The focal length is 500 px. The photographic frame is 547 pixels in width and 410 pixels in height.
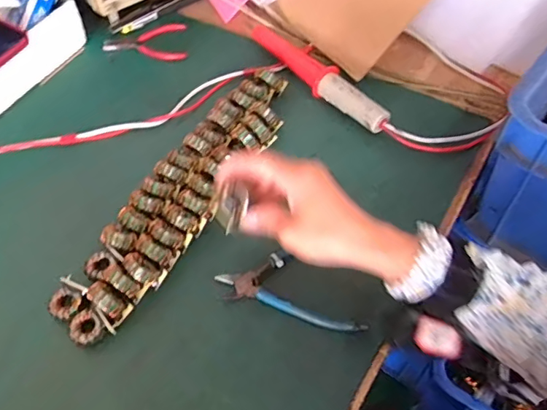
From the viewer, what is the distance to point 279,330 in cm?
47.4

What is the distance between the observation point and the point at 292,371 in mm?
458

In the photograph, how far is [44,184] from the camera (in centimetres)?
56.2

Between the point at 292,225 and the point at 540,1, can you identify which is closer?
the point at 292,225

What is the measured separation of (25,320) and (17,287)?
3.8cm

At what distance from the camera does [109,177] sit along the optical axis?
23.05 inches

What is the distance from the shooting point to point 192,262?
521mm

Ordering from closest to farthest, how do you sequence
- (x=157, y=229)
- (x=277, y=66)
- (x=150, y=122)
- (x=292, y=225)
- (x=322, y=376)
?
(x=292, y=225)
(x=322, y=376)
(x=157, y=229)
(x=150, y=122)
(x=277, y=66)

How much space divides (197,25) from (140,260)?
42.4 cm

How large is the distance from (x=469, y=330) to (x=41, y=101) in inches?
24.43

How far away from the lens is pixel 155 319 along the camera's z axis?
480 mm

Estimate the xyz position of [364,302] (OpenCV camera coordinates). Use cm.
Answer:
(8.5, 9.2, 47.8)

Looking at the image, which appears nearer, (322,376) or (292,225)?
(292,225)

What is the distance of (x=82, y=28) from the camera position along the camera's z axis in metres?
0.72

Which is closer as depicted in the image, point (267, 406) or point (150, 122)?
point (267, 406)

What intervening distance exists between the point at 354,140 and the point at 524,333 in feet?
1.02

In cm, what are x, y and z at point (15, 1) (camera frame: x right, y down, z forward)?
(-35.3, -27.8, 67.0)

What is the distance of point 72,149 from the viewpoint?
59.9 centimetres

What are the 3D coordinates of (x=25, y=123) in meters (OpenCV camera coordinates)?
(-0.354, -0.116, 0.697)

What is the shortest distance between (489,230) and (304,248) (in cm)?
30.8

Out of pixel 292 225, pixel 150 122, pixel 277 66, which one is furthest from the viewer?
pixel 277 66

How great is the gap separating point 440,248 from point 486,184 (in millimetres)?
242

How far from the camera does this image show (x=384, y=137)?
2.028 ft
